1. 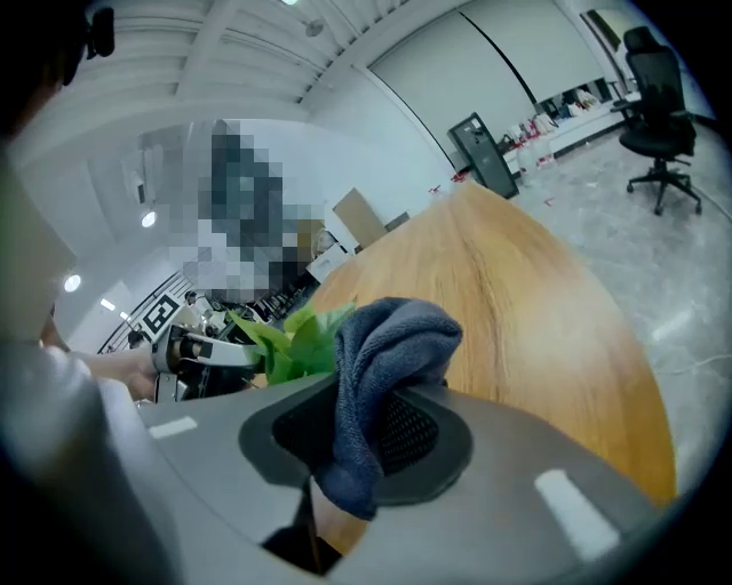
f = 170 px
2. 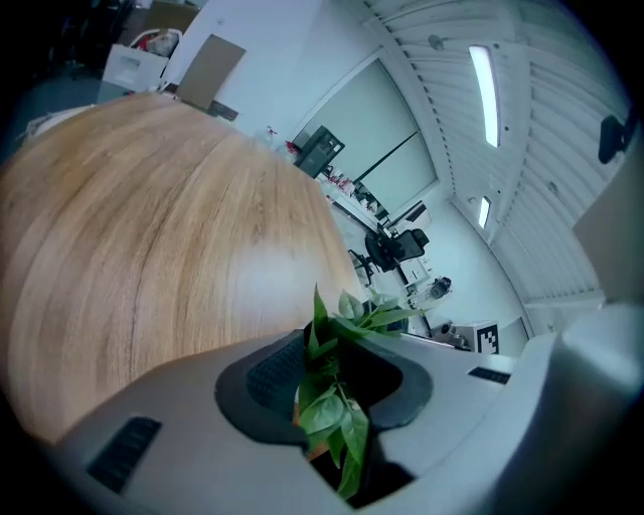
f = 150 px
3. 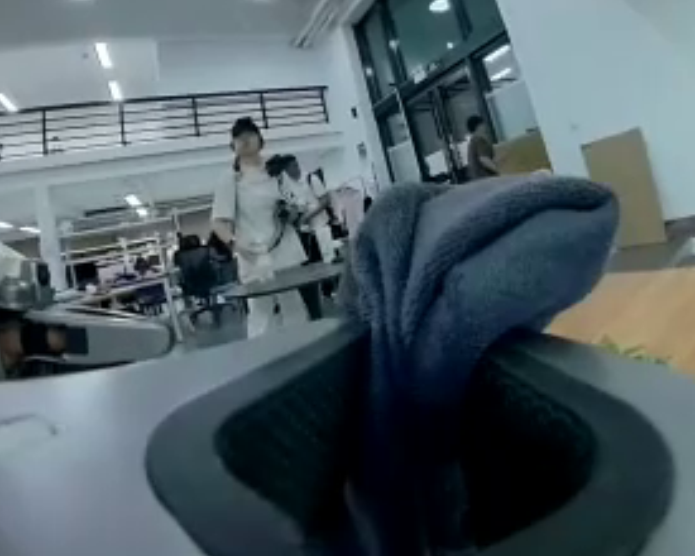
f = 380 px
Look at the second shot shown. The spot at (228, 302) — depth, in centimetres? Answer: 20 cm
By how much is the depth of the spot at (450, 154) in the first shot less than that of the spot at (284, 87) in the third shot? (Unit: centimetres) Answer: 540 cm
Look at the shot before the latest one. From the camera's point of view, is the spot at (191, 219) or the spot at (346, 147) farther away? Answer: the spot at (346, 147)
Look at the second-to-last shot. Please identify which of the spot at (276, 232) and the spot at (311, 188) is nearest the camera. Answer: the spot at (276, 232)
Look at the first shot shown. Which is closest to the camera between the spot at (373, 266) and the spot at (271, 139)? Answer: the spot at (373, 266)
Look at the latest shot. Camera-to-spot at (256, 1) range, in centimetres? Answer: 662 cm
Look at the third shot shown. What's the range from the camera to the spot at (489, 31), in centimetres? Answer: 401 cm
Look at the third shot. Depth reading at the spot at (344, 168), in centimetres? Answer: 804 cm
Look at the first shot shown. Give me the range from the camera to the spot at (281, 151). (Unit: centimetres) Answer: 279 cm
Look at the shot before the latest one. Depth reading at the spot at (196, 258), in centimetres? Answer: 20 cm
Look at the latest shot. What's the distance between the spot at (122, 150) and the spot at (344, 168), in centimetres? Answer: 442 cm
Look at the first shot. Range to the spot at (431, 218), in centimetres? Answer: 61 cm
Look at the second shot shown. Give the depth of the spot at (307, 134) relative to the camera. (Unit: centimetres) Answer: 241 cm
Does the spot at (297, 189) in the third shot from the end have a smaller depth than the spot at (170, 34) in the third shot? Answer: yes
